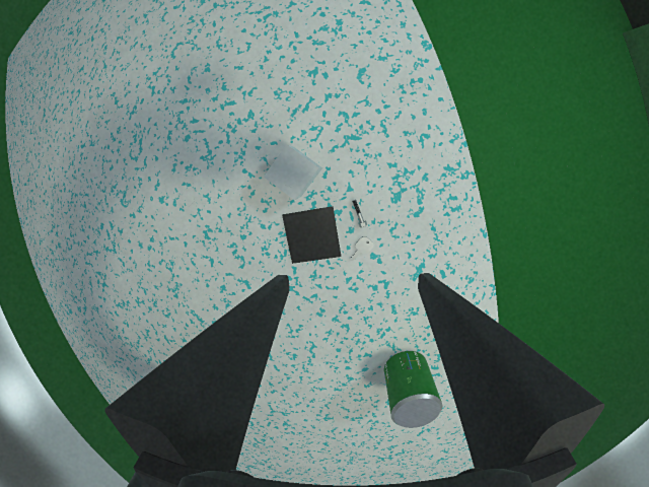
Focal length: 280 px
depth reading for pixel column 80, row 182: 0.397 m.
the tile seen at column 311, row 234 camera depth: 0.381 m.
viewer distance to the key seen at column 362, row 247: 0.378 m.
lens-to-bolt seen at column 359, row 214 distance: 0.363 m.
farther from lens, the block seen at column 292, row 171 or pixel column 590, row 198: Pixel column 590, row 198.
